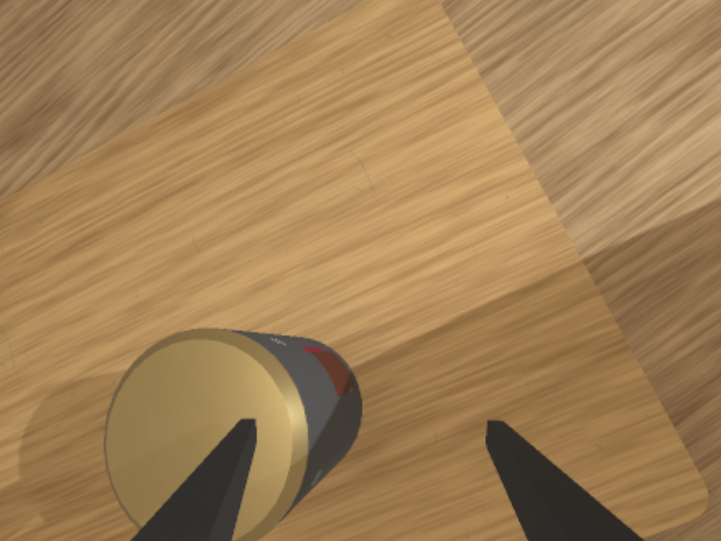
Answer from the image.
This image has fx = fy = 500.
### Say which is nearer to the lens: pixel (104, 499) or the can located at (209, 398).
the can located at (209, 398)

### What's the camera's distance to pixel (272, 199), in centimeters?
28.8 cm

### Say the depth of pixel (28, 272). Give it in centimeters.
30.9 cm

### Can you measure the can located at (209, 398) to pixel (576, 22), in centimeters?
26.8 cm

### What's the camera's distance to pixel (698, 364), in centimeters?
23.8 cm

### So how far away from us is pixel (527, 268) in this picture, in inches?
10.1 in

